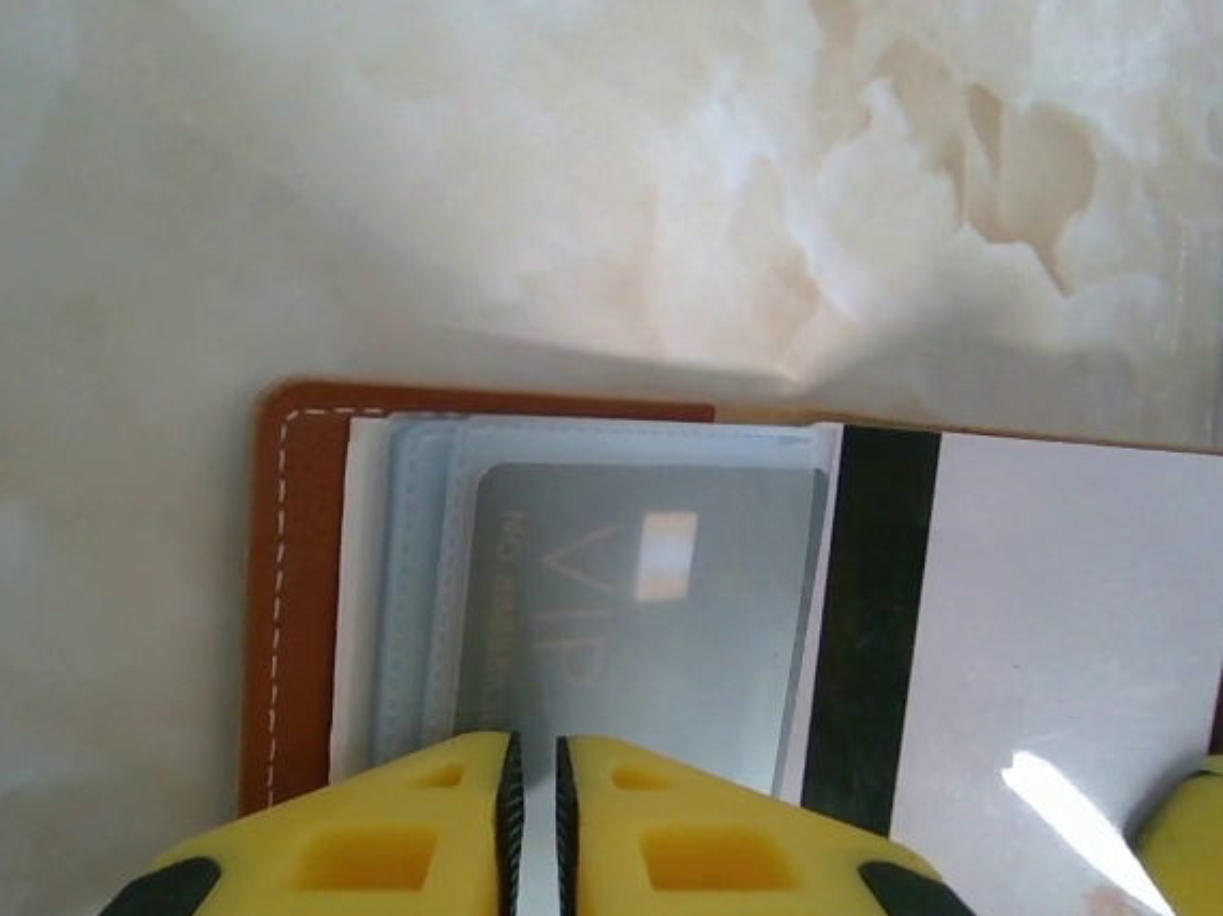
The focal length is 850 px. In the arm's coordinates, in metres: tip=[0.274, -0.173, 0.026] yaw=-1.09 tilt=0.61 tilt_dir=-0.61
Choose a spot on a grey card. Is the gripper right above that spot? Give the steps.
Grey card: pixel (644, 612)
Spot straight below the gripper: (523, 759)
Gap right in the picture ~ 0.017 m
Gap up in the picture ~ 0.015 m
Picture right, in the arm's axes = (cos(yaw), sin(yaw)) = (cos(-1.09), sin(-1.09)) = (0.462, -0.887)
Picture up, in the arm's axes = (-sin(yaw), cos(yaw)) = (0.887, 0.462)
Move = gap right * picture right + gap up * picture up = 0.017 * (0.462, -0.887) + 0.015 * (0.887, 0.462) = (0.021, -0.008) m
New position = tip + move = (0.274, -0.173) + (0.021, -0.008) = (0.295, -0.181) m
Distance to move = sqrt(0.021**2 + (-0.008)**2) = 0.022 m
Lined up (within 0.02 m)? 0.022 >= 0.02, so no
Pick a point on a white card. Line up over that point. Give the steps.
White card: pixel (1063, 612)
Spot straight below the gripper: (523, 759)
Gap right in the picture ~ 0.070 m
Gap up in the picture ~ 0.011 m
Picture right, in the arm's axes = (cos(yaw), sin(yaw)) = (cos(-1.09), sin(-1.09)) = (0.462, -0.887)
Picture up, in the arm's axes = (-sin(yaw), cos(yaw)) = (0.887, 0.462)
Move = gap right * picture right + gap up * picture up = 0.070 * (0.462, -0.887) + 0.011 * (0.887, 0.462) = (0.042, -0.057) m
New position = tip + move = (0.274, -0.173) + (0.042, -0.057) = (0.316, -0.230) m
Distance to move = sqrt(0.042**2 + (-0.057)**2) = 0.071 m
Lined up before moving (within 0.02 m)? 0.071 >= 0.02, so no
